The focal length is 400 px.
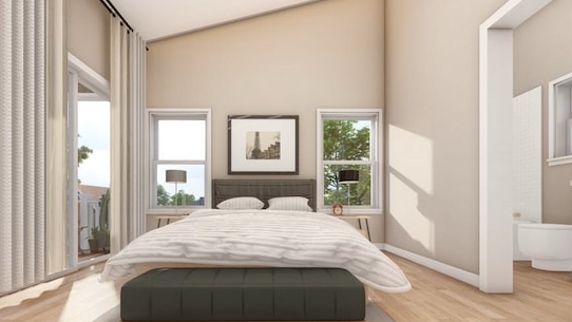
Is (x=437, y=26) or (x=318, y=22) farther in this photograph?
(x=318, y=22)

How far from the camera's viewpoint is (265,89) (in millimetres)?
5629

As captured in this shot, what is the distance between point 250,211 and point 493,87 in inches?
89.0

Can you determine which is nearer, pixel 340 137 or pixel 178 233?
pixel 178 233

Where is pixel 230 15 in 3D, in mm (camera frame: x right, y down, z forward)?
(-759, -1988, 5427)

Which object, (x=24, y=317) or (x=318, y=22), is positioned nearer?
(x=24, y=317)

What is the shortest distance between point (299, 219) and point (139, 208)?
295cm

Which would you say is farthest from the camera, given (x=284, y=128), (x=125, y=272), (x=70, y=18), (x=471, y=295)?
(x=284, y=128)

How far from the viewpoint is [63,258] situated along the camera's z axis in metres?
3.44

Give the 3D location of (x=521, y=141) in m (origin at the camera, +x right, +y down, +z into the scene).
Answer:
(3.05, -0.25, 5.27)

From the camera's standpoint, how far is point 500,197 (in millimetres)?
3161

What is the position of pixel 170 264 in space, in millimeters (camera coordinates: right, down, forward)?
(-700, 626, 2397)

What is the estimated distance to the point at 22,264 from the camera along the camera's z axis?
115 inches

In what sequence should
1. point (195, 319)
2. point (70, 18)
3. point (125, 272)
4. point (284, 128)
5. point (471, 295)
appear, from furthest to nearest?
point (284, 128)
point (70, 18)
point (471, 295)
point (125, 272)
point (195, 319)

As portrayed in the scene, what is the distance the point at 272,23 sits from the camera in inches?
224

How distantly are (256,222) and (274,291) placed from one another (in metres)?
0.85

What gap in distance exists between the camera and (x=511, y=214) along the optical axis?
124 inches

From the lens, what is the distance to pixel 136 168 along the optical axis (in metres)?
5.11

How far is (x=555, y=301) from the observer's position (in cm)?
296

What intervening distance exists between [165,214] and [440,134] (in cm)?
370

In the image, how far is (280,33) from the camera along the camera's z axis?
5.69m

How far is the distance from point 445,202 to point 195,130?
347 centimetres

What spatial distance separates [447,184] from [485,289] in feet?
3.50
